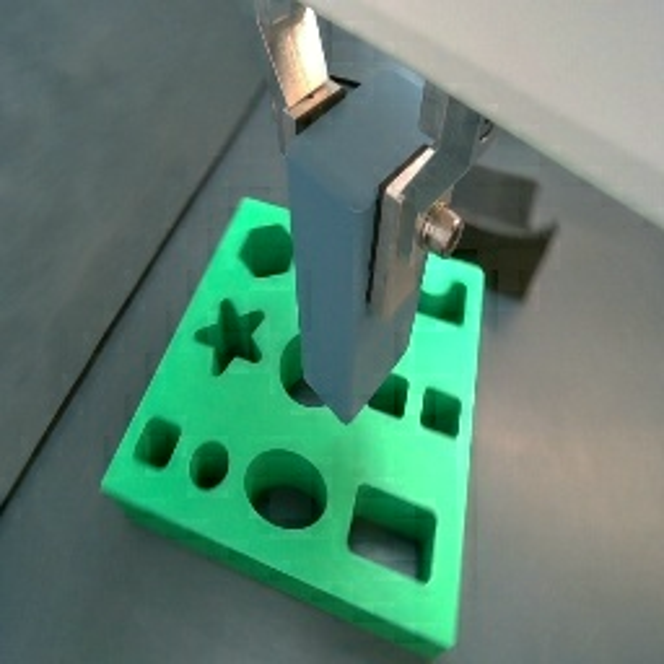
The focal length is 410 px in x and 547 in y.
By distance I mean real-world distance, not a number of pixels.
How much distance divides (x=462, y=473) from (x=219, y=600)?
18.0 centimetres

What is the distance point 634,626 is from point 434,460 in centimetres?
16.3

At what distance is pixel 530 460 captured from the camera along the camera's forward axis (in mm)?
330

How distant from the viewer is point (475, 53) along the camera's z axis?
6.9 centimetres

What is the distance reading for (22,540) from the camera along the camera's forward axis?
0.295 metres

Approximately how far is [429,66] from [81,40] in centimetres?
39.5

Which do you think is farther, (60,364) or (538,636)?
(60,364)

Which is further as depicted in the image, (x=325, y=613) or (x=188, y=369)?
(x=188, y=369)

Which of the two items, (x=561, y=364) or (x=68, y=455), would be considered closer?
(x=68, y=455)

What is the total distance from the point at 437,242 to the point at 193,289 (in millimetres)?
335

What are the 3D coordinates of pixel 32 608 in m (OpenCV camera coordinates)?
(-0.199, 0.140, 0.275)

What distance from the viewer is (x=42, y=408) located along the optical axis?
12.79 inches

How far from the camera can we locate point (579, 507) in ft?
1.029

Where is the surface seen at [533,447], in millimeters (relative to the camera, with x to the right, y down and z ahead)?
(174, 70, 335)

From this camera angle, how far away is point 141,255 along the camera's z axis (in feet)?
1.339

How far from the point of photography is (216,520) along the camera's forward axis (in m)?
0.255

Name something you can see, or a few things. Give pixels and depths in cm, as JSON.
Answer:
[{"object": "tall blue-grey rectangular bar", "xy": [346, 260], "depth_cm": 12.7}]

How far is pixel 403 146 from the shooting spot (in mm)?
124
